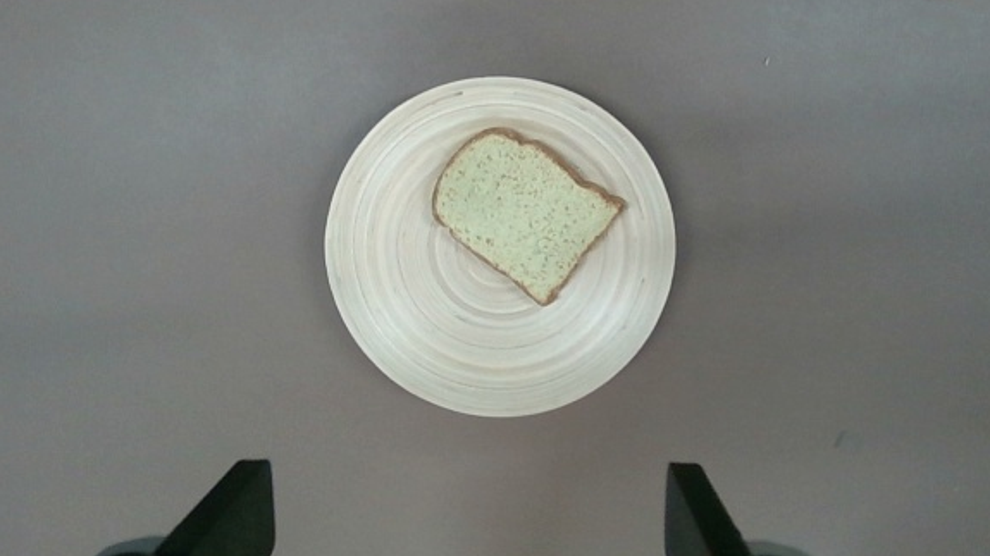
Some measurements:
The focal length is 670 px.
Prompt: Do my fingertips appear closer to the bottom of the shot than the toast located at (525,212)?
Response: Yes.

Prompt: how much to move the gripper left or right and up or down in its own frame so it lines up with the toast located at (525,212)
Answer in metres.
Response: You'd move 0.022 metres to the right and 0.058 metres up.

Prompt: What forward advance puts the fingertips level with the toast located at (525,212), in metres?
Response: I'd say 0.417 metres.

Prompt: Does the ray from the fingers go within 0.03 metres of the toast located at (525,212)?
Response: No.

